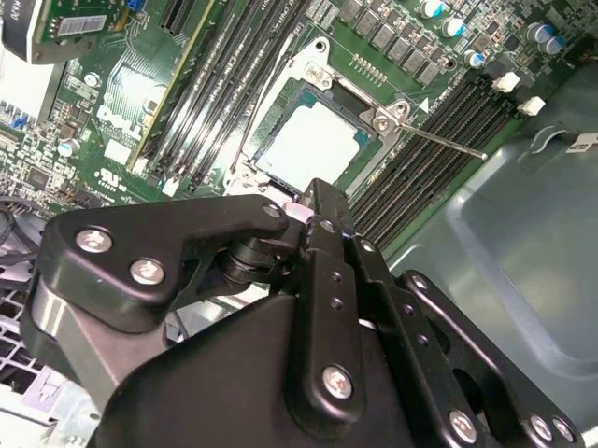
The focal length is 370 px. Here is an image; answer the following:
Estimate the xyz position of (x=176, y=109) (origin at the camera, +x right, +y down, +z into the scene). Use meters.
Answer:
(-0.068, -0.063, 0.206)

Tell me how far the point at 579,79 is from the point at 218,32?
0.626ft

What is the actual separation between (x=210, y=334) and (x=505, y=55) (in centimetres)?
20.8

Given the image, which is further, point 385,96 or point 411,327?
point 385,96

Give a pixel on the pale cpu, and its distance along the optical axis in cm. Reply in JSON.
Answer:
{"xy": [308, 140], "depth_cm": 21.0}

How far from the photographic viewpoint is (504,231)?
191 mm

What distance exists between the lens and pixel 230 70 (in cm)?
19.7

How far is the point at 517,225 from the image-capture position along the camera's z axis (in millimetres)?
186

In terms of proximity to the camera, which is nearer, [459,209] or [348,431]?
[348,431]

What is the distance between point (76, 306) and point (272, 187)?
0.553ft

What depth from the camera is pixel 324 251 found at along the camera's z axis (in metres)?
0.102

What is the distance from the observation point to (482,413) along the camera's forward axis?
9.1cm

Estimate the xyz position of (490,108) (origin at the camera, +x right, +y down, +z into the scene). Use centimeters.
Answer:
(10.7, -6.3, 20.3)

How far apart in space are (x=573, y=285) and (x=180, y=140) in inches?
8.07

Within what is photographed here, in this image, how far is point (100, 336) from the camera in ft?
0.209

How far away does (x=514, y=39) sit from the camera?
0.189 meters

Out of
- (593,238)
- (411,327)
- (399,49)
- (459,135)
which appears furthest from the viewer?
(459,135)

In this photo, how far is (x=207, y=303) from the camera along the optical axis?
0.303m
